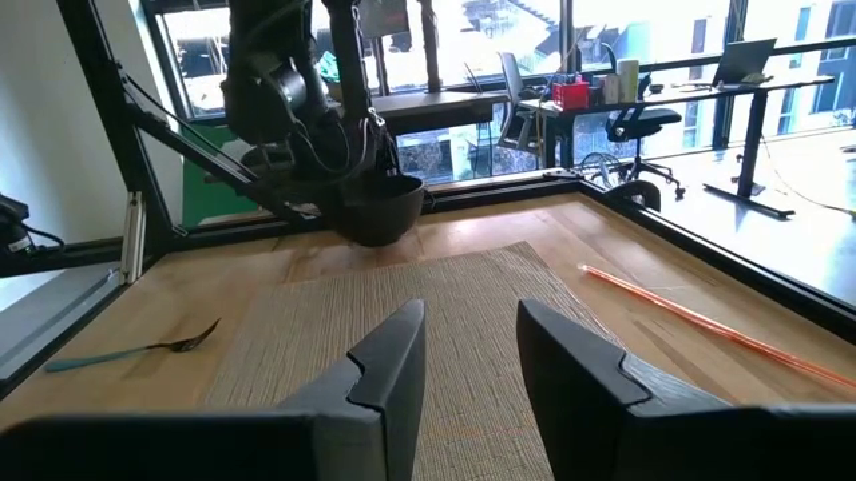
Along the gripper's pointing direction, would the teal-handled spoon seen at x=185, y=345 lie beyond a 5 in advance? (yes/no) yes
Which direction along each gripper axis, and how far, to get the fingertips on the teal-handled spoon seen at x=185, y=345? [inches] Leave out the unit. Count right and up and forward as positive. -10.7, -8.1, 11.4
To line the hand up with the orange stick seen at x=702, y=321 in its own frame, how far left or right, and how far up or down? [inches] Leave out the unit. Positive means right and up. 9.3, -5.9
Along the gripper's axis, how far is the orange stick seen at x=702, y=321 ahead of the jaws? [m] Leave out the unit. 0.249
